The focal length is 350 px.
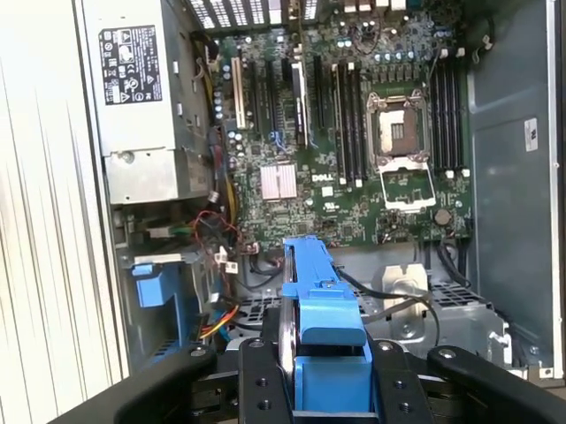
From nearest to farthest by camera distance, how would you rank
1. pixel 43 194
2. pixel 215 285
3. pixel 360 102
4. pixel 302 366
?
pixel 302 366 → pixel 215 285 → pixel 360 102 → pixel 43 194

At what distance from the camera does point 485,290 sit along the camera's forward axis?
0.449 metres

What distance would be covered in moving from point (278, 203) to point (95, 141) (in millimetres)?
227

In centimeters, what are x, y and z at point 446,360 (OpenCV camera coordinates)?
(5.0, 4.4, 10.6)

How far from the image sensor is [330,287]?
11.8 cm

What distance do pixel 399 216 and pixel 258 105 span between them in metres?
0.233

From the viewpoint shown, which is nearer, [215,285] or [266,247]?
[215,285]

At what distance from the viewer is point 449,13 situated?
43.6cm

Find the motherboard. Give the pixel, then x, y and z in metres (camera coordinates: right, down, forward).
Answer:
[355, 133], at (0.093, -0.106, 0.448)

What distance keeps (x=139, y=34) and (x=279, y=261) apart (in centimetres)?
30.0

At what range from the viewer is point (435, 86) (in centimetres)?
44.5

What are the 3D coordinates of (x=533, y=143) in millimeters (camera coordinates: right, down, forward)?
(244, -71, 336)

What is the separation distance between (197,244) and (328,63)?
0.279 m

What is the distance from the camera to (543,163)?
1.055ft

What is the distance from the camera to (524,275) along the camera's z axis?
1.180 feet

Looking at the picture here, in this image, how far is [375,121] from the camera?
449 millimetres

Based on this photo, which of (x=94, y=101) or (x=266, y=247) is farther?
(x=266, y=247)

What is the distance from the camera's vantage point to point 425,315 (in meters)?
0.386
